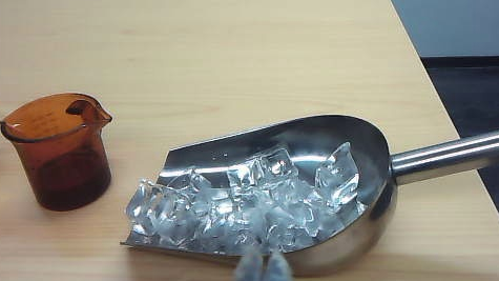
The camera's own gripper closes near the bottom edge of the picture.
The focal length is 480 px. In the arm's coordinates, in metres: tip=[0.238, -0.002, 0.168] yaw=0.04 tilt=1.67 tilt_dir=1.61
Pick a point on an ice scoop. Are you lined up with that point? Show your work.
Ice scoop: at (314, 189)
Going straight down, the gripper lands: below the picture
Offset right in the picture ≈ 0.004 m
Offset up in the picture ≈ 0.174 m
Picture right, in the arm's axes = (cos(yaw), sin(yaw)) = (cos(0.04), sin(0.04)) = (0.999, 0.040)
Picture up, in the arm's axes = (-sin(yaw), cos(yaw)) = (-0.040, 0.999)
Move = offset right × picture right + offset up × picture up = 0.004 × (0.999, 0.040) + 0.174 × (-0.040, 0.999) = (-0.003, 0.174) m
Goal = tip + move = (0.238, -0.002) + (-0.003, 0.174) = (0.235, 0.172) m
Length of the move = √((-0.003)² + 0.174²) = 0.174 m
Lined up (within 0.02 m)? 0.174 ≥ 0.02, so no
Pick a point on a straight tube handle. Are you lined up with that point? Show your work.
Straight tube handle: at (482, 147)
Going straight down, the gripper lands: below the picture
Offset right in the picture ≈ 0.102 m
Offset up in the picture ≈ 0.162 m
Picture right, in the arm's axes = (cos(yaw), sin(yaw)) = (cos(0.04), sin(0.04)) = (0.999, 0.040)
Picture up, in the arm's axes = (-sin(yaw), cos(yaw)) = (-0.040, 0.999)
Move = offset right × picture right + offset up × picture up = 0.102 × (0.999, 0.040) + 0.162 × (-0.040, 0.999) = (0.095, 0.166) m
Goal = tip + move = (0.238, -0.002) + (0.095, 0.166) = (0.333, 0.164) m
Length of the move = √(0.095² + 0.166²) = 0.191 m
Lined up (within 0.02 m)? 0.191 ≥ 0.02, so no
